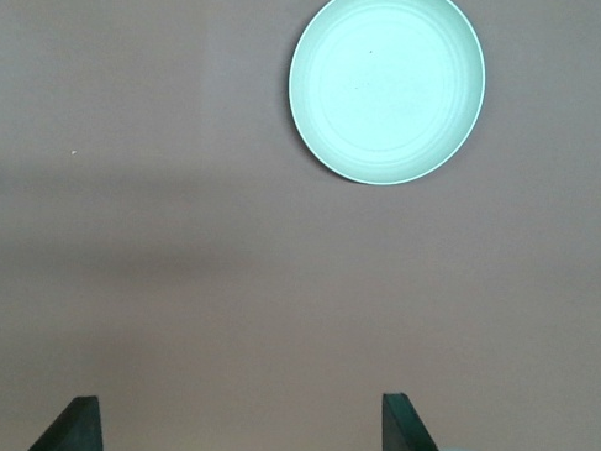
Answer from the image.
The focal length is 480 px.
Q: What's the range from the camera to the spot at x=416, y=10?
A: 21.8 inches
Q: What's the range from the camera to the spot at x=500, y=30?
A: 22.4 inches
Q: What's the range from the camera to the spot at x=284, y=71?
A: 22.0 inches
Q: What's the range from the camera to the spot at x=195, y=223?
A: 23.2 inches
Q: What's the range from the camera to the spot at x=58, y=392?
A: 24.5 inches
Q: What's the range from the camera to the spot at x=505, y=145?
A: 23.6 inches
